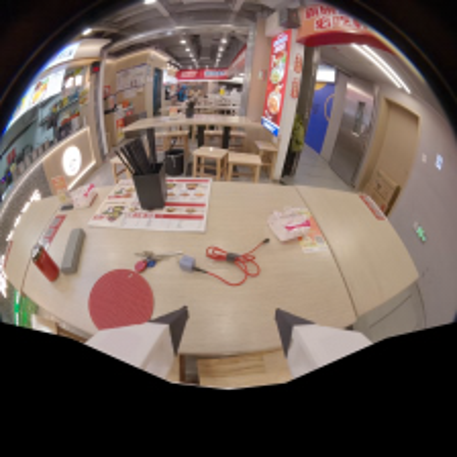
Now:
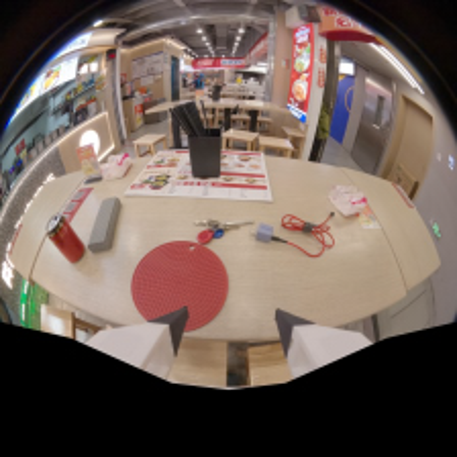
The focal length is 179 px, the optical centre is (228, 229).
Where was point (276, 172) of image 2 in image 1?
[218, 199]
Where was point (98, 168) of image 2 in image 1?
[70, 197]
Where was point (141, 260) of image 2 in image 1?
[95, 283]
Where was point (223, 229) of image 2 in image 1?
[155, 259]
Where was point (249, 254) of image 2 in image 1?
[174, 282]
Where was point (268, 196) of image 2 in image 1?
[201, 227]
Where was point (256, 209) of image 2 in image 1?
[188, 239]
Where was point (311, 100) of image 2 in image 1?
[283, 113]
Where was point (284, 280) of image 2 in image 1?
[200, 306]
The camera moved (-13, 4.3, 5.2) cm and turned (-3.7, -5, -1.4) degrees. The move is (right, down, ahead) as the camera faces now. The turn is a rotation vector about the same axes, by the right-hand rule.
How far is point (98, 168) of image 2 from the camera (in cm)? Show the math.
Match in image 1: (70, 197)
Lens distortion: too large to triangulate
Estimated depth ≈ 49.7 cm
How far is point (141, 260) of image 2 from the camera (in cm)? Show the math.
Match in image 1: (95, 283)
Lens distortion: too large to triangulate
Estimated depth ≈ 31.0 cm
